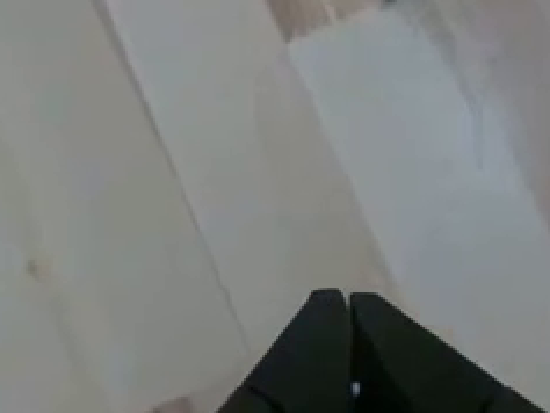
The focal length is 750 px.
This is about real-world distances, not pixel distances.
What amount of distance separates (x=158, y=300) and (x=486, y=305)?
9.0 centimetres

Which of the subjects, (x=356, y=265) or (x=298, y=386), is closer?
(x=298, y=386)

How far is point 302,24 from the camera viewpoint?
0.712 feet

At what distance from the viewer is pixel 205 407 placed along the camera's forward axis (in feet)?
0.687

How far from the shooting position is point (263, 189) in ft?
0.701

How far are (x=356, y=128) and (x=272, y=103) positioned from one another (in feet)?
0.082

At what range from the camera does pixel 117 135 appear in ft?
0.723

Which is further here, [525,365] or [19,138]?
[19,138]

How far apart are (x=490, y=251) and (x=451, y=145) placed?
0.102 ft

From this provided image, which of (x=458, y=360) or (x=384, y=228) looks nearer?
(x=458, y=360)

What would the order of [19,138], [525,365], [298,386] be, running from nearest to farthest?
1. [298,386]
2. [525,365]
3. [19,138]

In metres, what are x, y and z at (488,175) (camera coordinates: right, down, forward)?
(0.059, -0.009, 0.207)

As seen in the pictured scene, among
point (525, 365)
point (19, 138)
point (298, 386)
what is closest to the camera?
point (298, 386)

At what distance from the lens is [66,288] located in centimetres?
21.8

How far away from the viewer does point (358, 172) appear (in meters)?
0.211

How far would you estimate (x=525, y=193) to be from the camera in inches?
8.07

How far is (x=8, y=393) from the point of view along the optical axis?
0.711ft

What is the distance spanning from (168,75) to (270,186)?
4.5 cm

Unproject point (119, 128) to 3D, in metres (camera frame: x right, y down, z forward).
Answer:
(-0.046, -0.023, 0.221)

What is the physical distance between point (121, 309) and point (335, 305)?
12.8cm

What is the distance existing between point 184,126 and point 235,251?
3.9cm

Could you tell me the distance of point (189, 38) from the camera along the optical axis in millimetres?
221

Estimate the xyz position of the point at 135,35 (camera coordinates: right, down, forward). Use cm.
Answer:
(-4.1, -5.1, 22.3)
